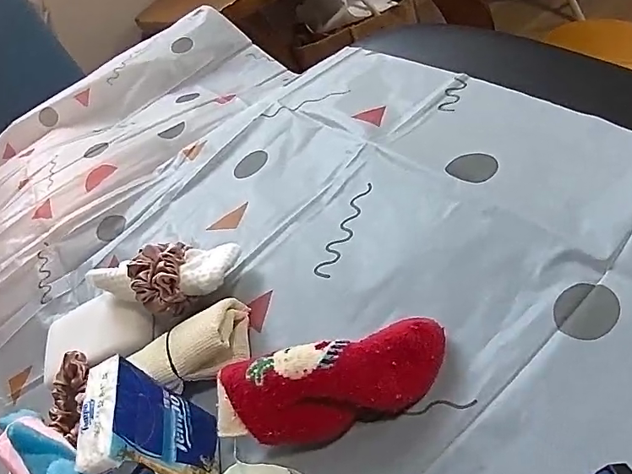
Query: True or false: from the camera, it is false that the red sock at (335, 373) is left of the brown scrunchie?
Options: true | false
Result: true
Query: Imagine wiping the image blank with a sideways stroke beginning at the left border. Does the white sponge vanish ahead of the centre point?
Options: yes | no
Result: yes
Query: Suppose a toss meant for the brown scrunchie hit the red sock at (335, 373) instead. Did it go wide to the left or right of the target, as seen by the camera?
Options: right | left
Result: right
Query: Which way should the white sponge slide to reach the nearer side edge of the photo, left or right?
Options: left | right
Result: left
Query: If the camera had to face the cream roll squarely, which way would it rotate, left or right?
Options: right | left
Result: left
